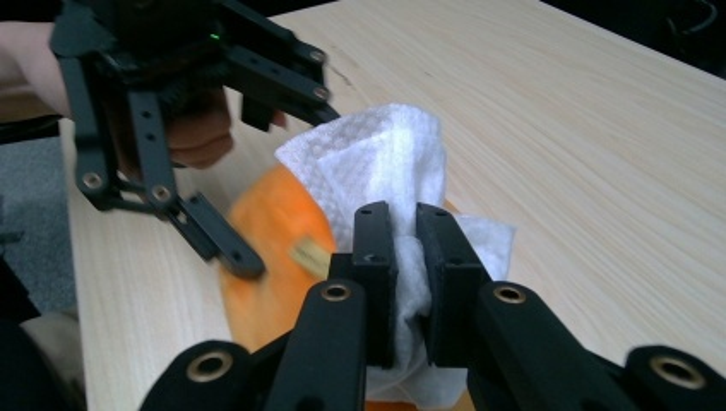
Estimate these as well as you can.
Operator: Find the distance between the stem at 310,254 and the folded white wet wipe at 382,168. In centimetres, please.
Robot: 4 cm
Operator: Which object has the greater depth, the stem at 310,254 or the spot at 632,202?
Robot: the spot at 632,202
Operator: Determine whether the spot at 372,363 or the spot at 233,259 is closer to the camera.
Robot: the spot at 372,363
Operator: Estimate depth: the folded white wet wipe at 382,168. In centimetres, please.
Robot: 12 cm
